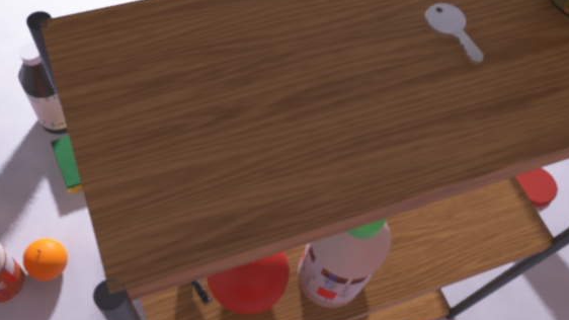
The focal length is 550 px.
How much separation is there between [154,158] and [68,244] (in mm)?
620

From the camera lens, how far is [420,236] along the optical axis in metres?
0.550

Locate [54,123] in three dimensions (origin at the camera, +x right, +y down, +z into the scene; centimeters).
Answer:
(-36.7, -5.9, 86.4)

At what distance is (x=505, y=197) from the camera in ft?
1.916

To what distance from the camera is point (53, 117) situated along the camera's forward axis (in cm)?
85.2

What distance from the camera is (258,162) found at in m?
0.258

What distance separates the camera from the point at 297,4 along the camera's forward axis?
1.022 ft

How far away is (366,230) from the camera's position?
0.389m

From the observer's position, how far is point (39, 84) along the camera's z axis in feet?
2.589

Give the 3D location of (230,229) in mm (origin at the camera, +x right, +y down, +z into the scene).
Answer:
(-24, 31, 239)

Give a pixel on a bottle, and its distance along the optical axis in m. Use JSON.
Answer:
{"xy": [41, 90], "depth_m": 0.794}

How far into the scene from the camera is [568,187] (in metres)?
0.949
